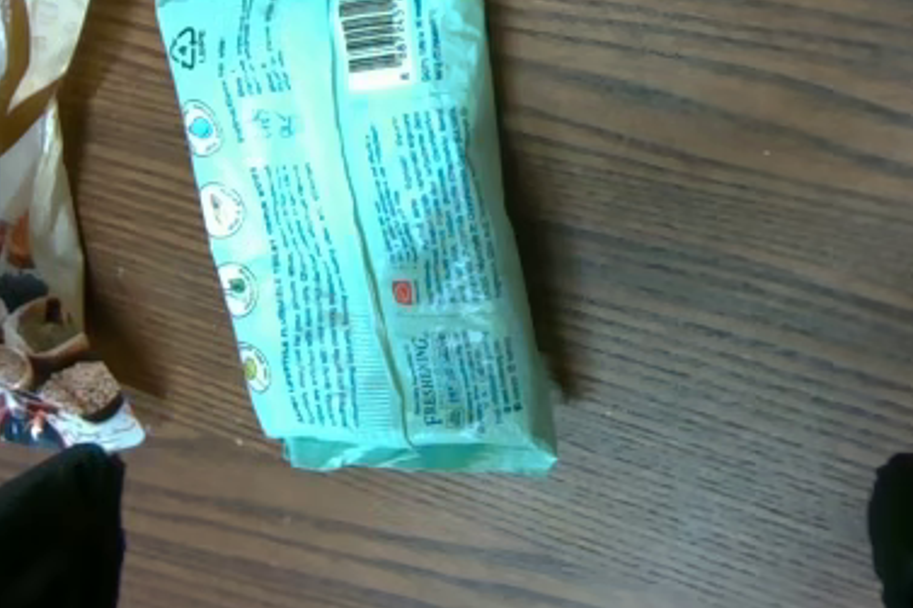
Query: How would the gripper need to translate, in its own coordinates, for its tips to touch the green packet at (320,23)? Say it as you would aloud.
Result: Four centimetres to the left, four centimetres up and nine centimetres forward.
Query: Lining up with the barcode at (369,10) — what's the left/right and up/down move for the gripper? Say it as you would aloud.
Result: Three centimetres to the left and four centimetres up.
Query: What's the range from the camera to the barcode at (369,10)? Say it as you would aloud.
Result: Fifteen centimetres.
